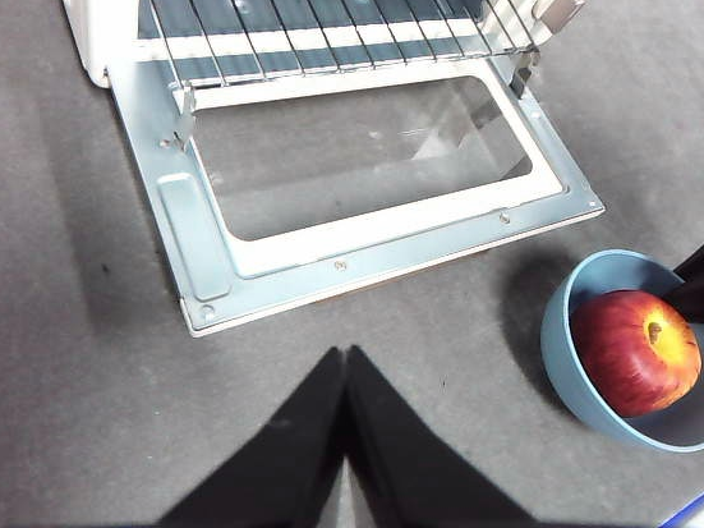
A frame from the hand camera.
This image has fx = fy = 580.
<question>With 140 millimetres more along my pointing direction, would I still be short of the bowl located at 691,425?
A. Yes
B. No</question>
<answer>A</answer>
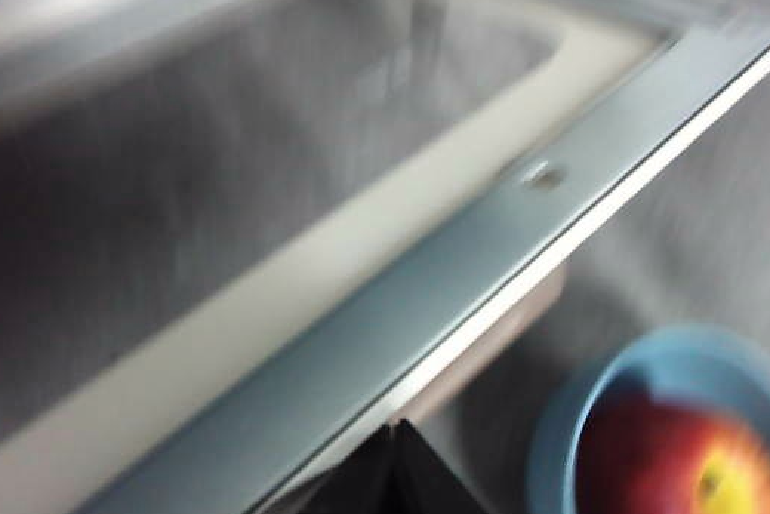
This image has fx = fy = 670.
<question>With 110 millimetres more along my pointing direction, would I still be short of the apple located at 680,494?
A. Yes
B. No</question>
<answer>B</answer>
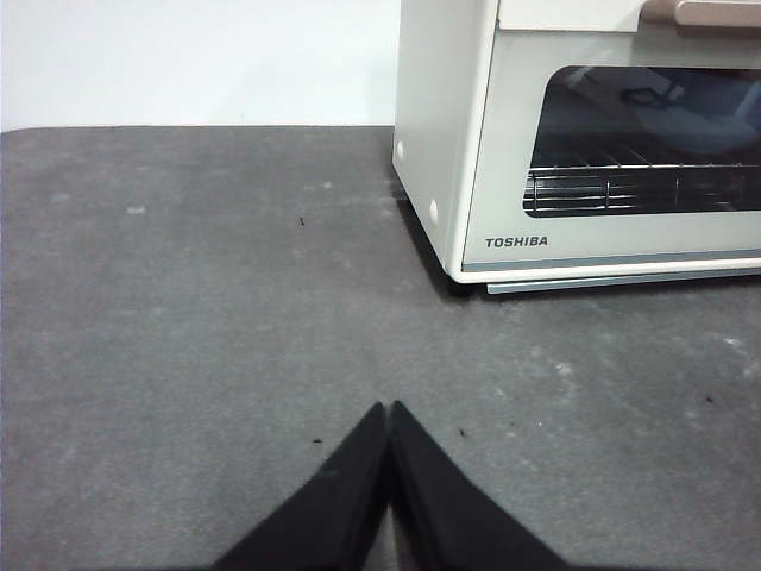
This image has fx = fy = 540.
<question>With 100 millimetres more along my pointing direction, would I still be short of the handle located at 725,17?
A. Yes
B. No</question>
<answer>A</answer>
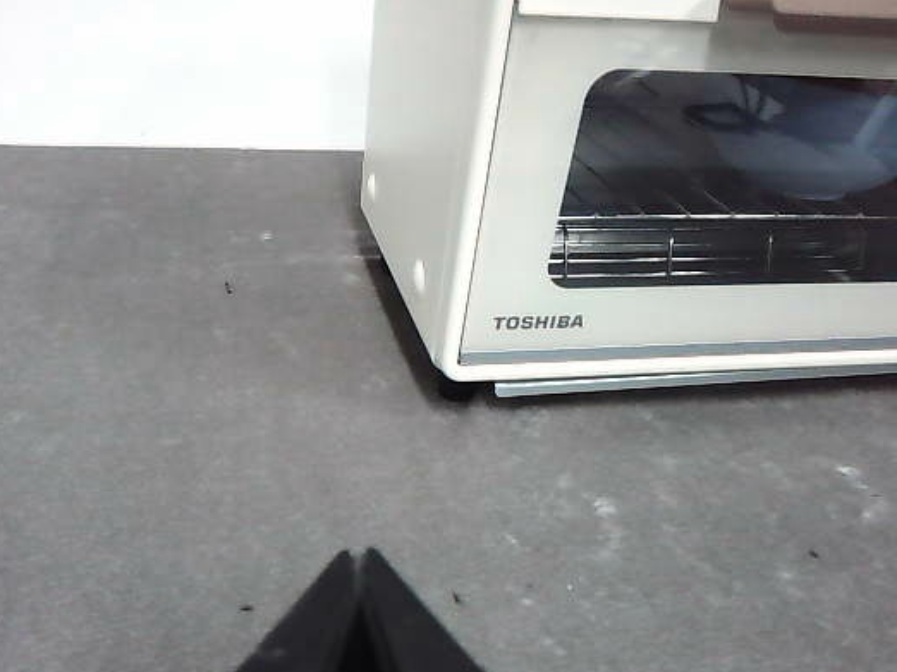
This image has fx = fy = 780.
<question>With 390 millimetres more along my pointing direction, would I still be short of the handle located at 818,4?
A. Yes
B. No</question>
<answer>B</answer>
